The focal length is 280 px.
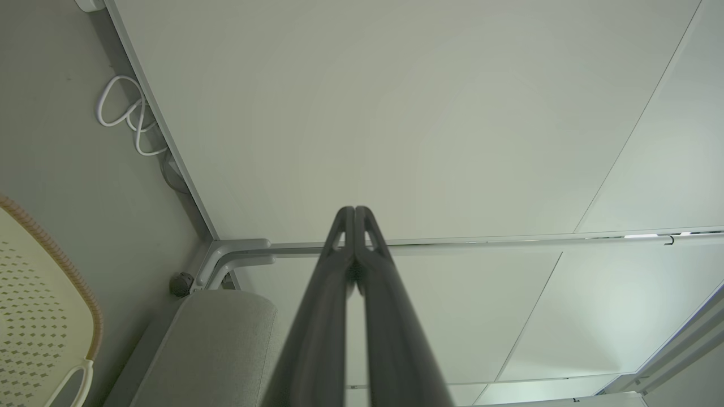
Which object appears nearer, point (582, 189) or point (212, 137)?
point (212, 137)

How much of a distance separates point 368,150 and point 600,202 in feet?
2.361

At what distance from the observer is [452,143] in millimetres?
682

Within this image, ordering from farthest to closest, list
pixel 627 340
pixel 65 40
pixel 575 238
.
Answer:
pixel 627 340 > pixel 575 238 > pixel 65 40

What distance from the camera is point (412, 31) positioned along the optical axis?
543 millimetres

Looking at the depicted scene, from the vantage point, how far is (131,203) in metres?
0.618

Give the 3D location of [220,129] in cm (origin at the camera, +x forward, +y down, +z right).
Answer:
(64.8, -16.0, -33.7)

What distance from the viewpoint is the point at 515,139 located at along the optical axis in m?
0.679

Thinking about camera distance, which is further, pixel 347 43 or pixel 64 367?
pixel 347 43

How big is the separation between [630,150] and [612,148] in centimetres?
5.7

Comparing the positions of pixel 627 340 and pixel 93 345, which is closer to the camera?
pixel 93 345

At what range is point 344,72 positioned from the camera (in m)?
0.582

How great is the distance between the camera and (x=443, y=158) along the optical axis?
2.314ft

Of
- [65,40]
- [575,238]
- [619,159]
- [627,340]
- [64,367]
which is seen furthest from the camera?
[627,340]

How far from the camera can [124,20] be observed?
51.4 cm

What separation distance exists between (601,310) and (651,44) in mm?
1020

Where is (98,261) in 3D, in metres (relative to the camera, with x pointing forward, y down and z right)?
(0.529, 0.131, -0.529)

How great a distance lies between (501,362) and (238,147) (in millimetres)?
1473

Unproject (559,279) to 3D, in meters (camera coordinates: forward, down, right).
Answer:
(0.966, 0.299, 0.706)

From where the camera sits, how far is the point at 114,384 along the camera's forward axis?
1.757ft

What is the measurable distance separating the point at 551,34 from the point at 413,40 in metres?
0.288

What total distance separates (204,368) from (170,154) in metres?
0.551

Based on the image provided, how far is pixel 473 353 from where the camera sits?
48.81 inches
